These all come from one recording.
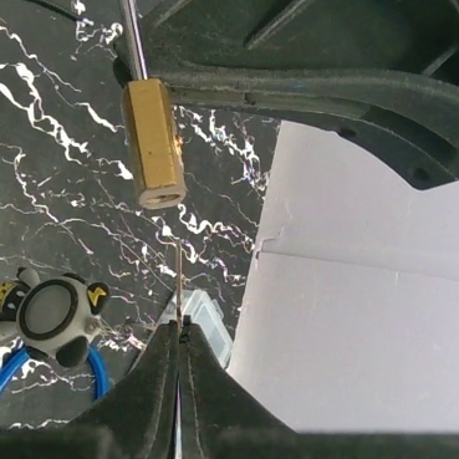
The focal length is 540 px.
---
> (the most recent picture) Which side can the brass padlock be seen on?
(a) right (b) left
b
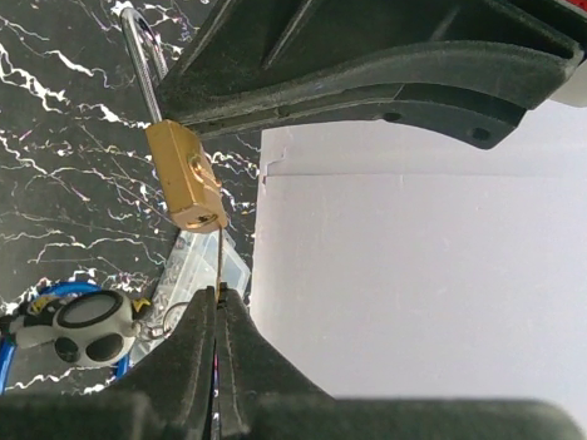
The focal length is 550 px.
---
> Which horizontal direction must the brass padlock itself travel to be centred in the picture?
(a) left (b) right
b
